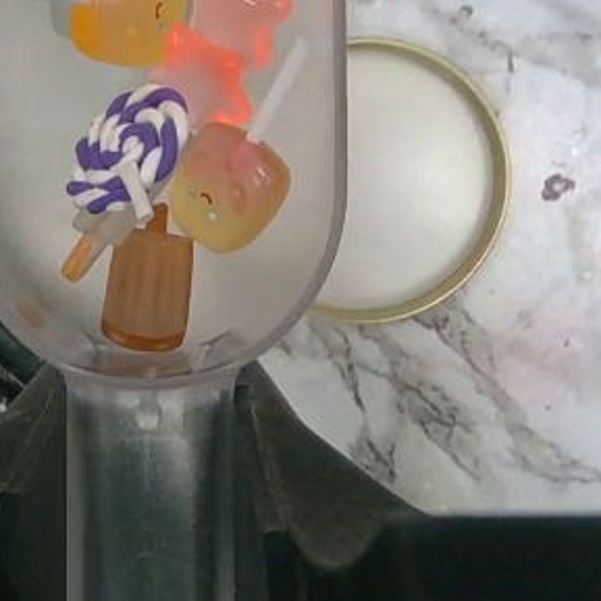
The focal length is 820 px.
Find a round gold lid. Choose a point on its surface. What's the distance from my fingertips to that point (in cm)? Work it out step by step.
Where the fingertips would meet: at (163, 377), depth ≈ 14.9 cm
Round gold lid: at (414, 181), depth ≈ 25.2 cm
Forward = object depth − fingertip depth = 25.2 − 14.9 = 10.3 cm
Right of the fingertips ≈ 7.4 cm
Down from the fingertips ≈ -4.7 cm
Distance = √(forward² + right² + down²) = √(10.3² + 7.4² + (-4.7)²) = 13.5 cm
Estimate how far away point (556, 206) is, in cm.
24.9
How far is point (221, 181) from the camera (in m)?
0.12
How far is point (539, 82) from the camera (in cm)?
24.5
